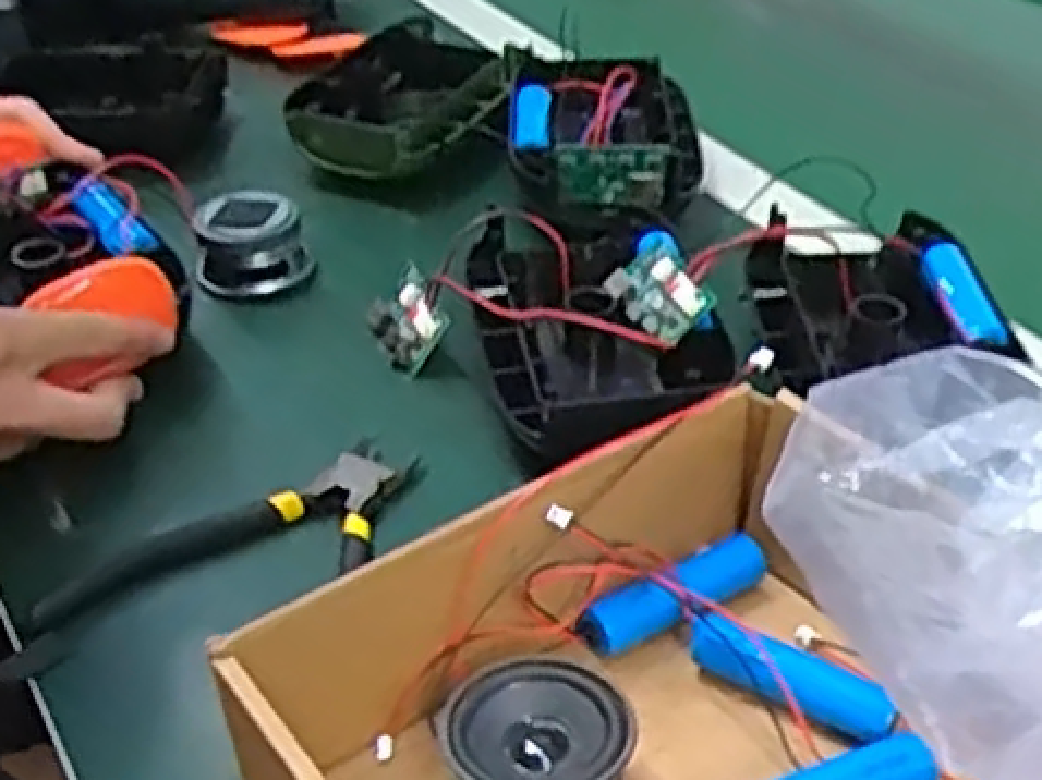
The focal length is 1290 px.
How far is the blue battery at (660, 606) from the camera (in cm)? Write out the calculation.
Opposite edges: (584, 637), (762, 551)
Physical span ≈ 6.6 cm
Apparent span = √((762 − 584)² + (637 − 551)²) = 198 px
Depth = focal length × physical span / apparent span = 1290 × 6.6 / 198 = 43.0 cm
